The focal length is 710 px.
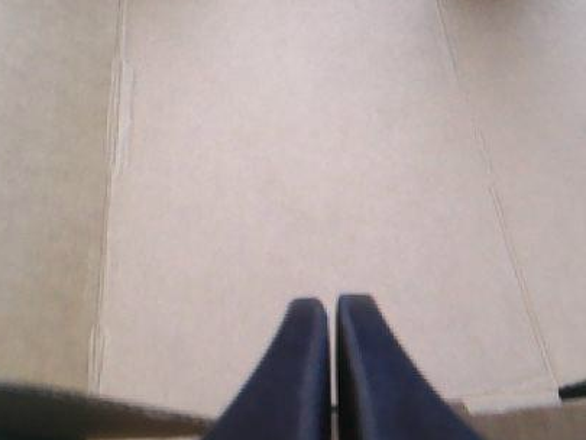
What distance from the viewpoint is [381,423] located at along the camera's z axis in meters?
0.081

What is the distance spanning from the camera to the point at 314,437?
8.1 cm

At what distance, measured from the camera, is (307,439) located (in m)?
0.079

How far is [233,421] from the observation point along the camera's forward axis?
0.083m

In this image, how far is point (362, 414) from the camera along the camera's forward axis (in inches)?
3.29

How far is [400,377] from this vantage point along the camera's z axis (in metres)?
0.091

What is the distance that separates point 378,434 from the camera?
78mm

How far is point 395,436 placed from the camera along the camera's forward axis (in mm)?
78
